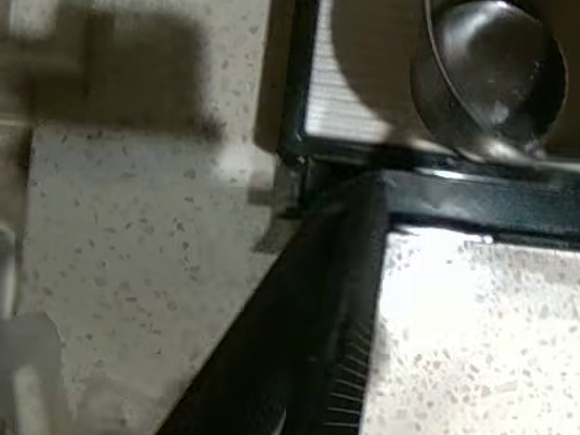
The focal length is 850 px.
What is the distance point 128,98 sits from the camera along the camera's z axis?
0.384 m

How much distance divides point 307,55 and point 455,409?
0.566 ft

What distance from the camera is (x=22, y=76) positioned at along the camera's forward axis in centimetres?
38.3

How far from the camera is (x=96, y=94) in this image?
1.260 ft

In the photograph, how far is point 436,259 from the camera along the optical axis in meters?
0.380

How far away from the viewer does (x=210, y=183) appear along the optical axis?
0.382m

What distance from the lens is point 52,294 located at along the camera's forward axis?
1.255 feet

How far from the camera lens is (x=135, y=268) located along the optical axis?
15.03 inches

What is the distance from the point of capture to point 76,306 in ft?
1.254

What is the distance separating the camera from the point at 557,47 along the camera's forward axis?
31.1 centimetres

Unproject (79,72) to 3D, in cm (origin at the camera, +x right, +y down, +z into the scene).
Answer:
(-8.3, -5.9, 38.2)

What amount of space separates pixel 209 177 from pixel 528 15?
15.2cm

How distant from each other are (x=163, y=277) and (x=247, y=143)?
6.7cm

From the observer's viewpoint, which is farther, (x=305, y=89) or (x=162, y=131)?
(x=162, y=131)

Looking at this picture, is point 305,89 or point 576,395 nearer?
point 305,89

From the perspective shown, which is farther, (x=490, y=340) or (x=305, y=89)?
(x=490, y=340)

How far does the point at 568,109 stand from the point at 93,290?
0.211 meters

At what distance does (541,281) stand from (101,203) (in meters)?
0.194

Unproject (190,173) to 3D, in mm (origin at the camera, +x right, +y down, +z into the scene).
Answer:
(-40, -19, 383)

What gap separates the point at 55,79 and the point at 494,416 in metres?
0.238

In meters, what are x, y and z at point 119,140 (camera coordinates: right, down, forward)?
(-0.068, -0.032, 0.384)
